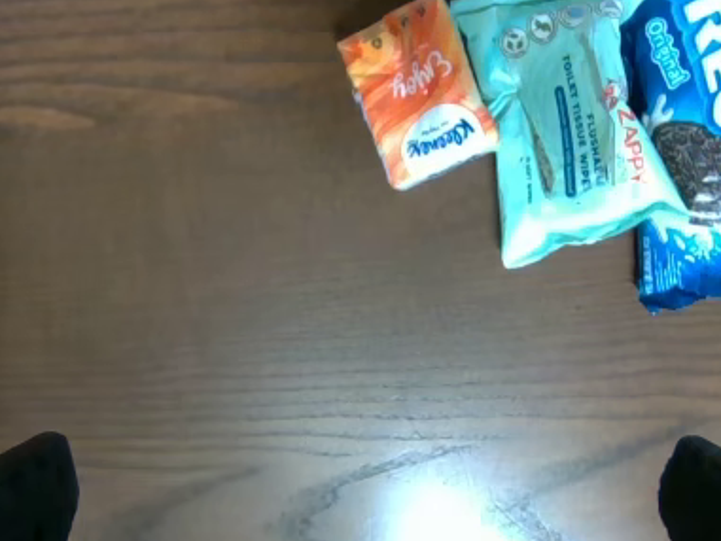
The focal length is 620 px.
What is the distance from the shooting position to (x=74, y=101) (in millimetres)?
312

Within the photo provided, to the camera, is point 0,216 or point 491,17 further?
point 0,216

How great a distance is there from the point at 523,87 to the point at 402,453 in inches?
7.25

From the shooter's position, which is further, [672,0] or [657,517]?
[657,517]

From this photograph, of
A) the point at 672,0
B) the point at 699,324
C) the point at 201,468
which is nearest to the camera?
the point at 672,0

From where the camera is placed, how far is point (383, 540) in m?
0.312

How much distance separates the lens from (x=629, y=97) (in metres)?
0.250

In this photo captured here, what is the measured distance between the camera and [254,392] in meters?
0.313

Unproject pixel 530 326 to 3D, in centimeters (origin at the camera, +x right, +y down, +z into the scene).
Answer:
(8.4, 2.7, 30.2)

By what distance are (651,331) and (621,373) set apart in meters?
0.025

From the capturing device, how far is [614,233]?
10.61 inches

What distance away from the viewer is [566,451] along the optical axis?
0.304 m

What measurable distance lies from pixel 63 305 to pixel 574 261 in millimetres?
259

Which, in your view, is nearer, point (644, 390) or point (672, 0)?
point (672, 0)

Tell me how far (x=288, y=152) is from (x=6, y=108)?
5.89 inches

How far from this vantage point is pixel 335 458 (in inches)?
12.29

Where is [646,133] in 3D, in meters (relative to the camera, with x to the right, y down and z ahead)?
(0.117, -0.056, 0.248)

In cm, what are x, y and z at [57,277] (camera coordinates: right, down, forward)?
(-15.6, 0.3, 31.7)

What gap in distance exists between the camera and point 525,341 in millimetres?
303

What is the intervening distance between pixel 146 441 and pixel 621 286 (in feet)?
0.824

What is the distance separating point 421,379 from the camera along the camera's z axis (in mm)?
307

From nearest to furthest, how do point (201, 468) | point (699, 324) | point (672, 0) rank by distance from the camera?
point (672, 0), point (699, 324), point (201, 468)

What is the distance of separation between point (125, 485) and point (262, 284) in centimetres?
12.7
